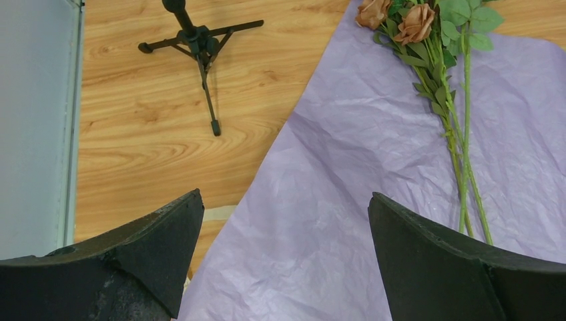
If the gripper sweeps from the far left of the camera view to the far right, does it pass the leafy peach rose branch seen at (431, 39) after or before passing its current position?
Answer: After
In the camera's view, which way, left or right, should the leafy peach rose branch seen at (431, 39) be pushed to move it away from the gripper?
Answer: Right
